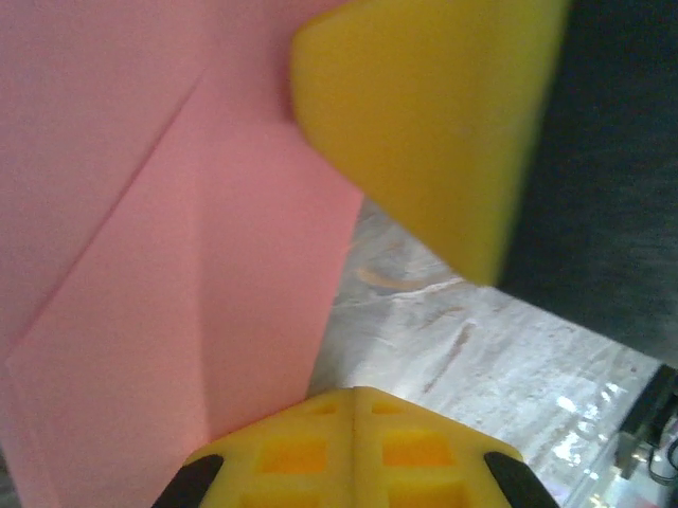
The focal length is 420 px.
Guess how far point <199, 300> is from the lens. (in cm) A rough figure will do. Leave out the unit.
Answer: 7
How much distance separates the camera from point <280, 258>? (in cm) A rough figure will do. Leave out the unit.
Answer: 7
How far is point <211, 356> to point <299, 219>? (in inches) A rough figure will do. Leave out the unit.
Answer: 1
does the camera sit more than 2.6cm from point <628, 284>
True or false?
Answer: True
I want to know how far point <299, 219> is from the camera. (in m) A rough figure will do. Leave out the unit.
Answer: 0.07
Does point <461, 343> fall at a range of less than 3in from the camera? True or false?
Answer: False
